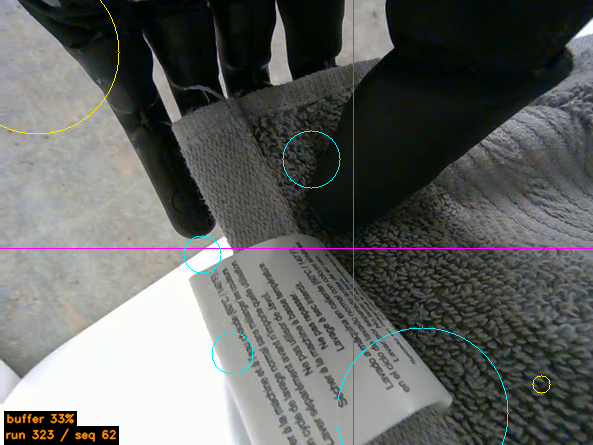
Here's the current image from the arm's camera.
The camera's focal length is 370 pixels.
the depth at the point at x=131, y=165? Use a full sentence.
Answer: The point at x=131, y=165 appears at a camera distance of 0.463 metres.
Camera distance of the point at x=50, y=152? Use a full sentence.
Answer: From the lens, the point at x=50, y=152 is about 0.435 metres away.
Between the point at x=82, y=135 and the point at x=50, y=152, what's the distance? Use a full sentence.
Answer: Measured point to point, the point at x=82, y=135 and the point at x=50, y=152 are 0.041 metres apart.
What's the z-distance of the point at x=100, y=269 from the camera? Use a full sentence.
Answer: The point at x=100, y=269 has a depth from the camera of 0.473 metres.
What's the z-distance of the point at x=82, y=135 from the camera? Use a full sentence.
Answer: The z-distance from the camera to the point at x=82, y=135 is 0.442 metres.
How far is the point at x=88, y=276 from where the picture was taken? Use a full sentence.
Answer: The estimated depth of the point at x=88, y=276 from the camera is 0.470 metres.
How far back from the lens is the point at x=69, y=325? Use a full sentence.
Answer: The camera is separated from the point at x=69, y=325 by 0.471 metres.
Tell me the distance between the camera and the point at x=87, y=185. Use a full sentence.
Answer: The point at x=87, y=185 has a depth from the camera of 0.453 metres.
